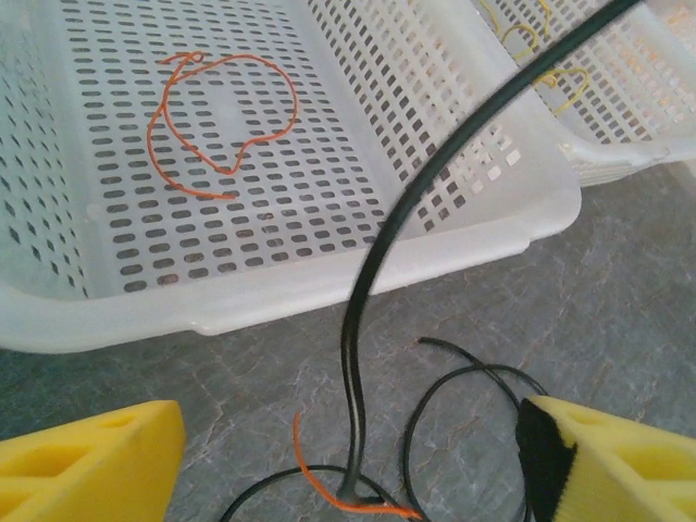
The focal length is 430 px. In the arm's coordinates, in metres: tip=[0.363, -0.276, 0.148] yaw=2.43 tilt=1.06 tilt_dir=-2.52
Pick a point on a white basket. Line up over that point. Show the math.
White basket: at (116, 258)
Going straight down, the gripper lands at: (241, 475)
Offset right in the image ≈ -0.077 m
Offset up in the image ≈ 0.097 m
Image right, in the arm's axes = (cos(yaw), sin(yaw)) = (cos(2.43), sin(2.43)) = (-0.757, 0.653)
Image up, in the arm's axes = (-sin(yaw), cos(yaw)) = (-0.653, -0.757)
Move = offset right × image right + offset up × image up = -0.077 × (-0.757, 0.653) + 0.097 × (-0.653, -0.757) = (-0.005, -0.124) m
Goal = tip + move = (0.363, -0.276) + (-0.005, -0.124) = (0.358, -0.400) m
Distance to move = √((-0.005)² + (-0.124)²) = 0.124 m
Lined up to begin with (within 0.02 m)? 0.124 ≥ 0.02, so no
